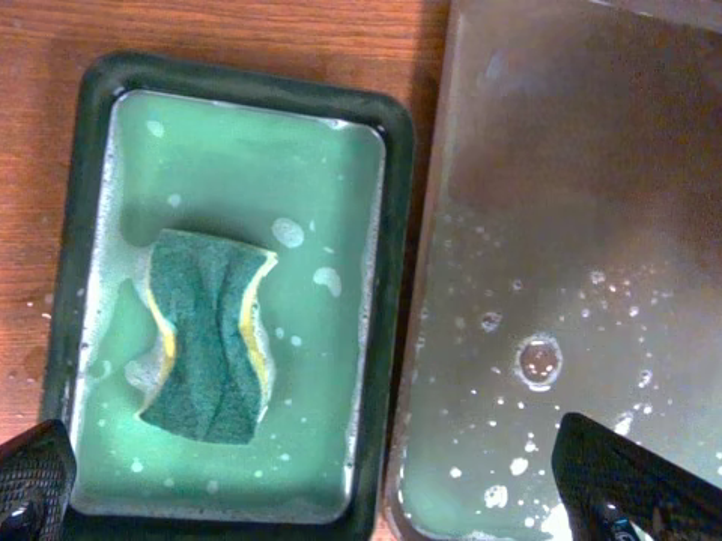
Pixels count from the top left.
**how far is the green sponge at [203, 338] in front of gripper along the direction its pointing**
approximately 16.0 cm

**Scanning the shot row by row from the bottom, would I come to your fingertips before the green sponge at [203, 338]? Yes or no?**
yes

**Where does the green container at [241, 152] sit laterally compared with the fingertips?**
left by 4.9 cm

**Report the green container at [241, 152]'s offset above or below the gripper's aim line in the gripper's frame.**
up by 0.4 cm

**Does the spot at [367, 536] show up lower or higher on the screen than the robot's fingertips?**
lower

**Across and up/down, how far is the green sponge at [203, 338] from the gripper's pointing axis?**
left by 6.4 cm, down by 8.3 cm

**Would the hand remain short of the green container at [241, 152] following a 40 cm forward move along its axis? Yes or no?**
no

